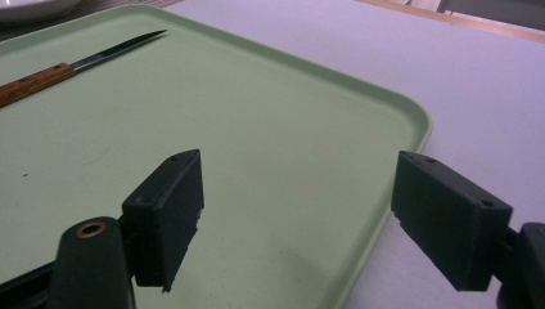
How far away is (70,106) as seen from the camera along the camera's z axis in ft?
0.738

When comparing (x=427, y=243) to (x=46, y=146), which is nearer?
(x=427, y=243)

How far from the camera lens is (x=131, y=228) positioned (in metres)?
0.067

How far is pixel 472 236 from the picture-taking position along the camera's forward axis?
67 mm

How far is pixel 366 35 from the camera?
32.9 cm

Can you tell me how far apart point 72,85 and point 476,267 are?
30.0 centimetres

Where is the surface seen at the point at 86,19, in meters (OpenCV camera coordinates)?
(-0.214, -0.155, 0.321)

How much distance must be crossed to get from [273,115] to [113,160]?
0.385 feet

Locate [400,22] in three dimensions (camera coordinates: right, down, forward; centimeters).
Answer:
(16.6, -17.0, 35.8)

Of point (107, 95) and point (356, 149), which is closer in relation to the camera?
point (356, 149)

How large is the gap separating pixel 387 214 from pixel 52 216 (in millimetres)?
186

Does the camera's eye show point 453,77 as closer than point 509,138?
No

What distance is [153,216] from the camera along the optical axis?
6.6 cm

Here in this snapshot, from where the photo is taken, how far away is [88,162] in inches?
7.23

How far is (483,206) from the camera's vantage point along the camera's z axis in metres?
0.065

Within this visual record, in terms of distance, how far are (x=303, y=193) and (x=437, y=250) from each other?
0.095 metres

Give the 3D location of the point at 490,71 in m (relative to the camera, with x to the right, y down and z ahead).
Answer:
(0.221, -0.083, 0.280)

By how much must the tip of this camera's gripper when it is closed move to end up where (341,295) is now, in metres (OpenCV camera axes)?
(0.022, 0.056, 0.011)

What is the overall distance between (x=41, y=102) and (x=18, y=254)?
0.140 meters

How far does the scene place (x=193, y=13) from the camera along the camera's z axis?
14.57 inches

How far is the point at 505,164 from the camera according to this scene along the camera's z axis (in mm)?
195

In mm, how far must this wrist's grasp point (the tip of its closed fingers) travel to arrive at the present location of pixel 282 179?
66

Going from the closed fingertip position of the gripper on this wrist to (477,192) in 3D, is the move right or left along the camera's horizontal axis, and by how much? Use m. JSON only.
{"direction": "right", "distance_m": 0.044}

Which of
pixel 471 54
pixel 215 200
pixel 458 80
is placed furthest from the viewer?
pixel 471 54

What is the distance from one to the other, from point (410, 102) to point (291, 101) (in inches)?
3.69

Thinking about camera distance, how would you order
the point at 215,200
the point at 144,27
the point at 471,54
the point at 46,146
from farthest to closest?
the point at 144,27 > the point at 471,54 > the point at 46,146 > the point at 215,200

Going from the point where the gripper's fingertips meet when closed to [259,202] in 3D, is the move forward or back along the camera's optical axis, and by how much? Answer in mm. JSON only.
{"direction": "forward", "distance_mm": 53}
